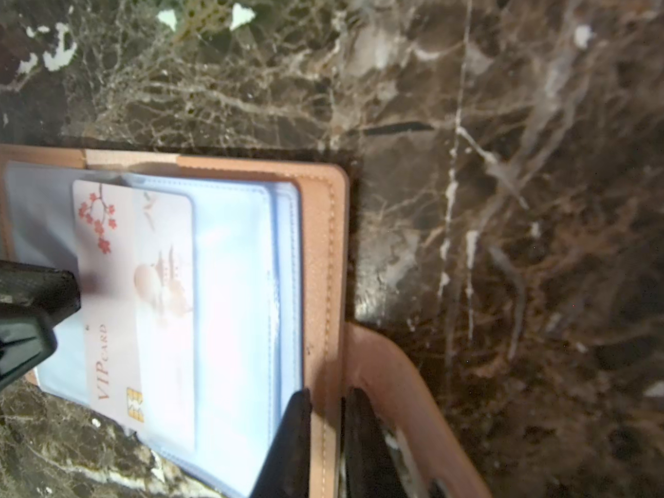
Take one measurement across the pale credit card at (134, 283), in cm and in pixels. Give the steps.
Real size ~ 8.5 cm
Edge pixels: (132, 189), (138, 431)
Size in pixels = sqrt((138 - 132)**2 + (431 - 189)**2) = 242 px
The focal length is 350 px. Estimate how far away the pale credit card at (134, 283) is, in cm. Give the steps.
Depth = focal length * real size / size in pixels = 350 * 8.5 / 242 = 12.3 cm
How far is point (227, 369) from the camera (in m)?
0.11
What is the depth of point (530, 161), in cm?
7.5
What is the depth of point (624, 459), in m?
0.07
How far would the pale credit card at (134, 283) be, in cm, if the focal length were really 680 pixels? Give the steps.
Depth = focal length * real size / size in pixels = 680 * 8.5 / 242 = 23.9 cm
